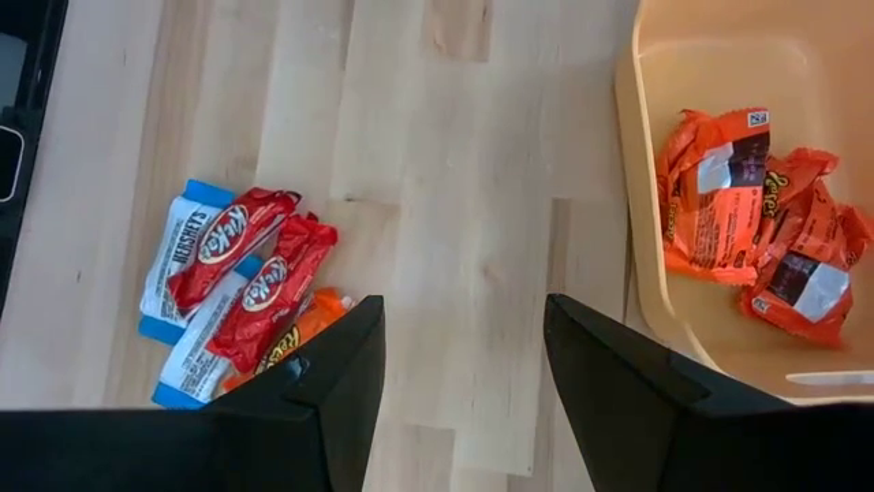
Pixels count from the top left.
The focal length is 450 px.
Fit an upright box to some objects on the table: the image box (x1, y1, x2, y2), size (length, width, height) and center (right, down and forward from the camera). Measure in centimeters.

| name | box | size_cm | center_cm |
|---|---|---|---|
| white blue Hershey's packet | [139, 179, 235, 346] | [9.2, 3.0, 1.9] | [-14.4, 0.9, 25.2] |

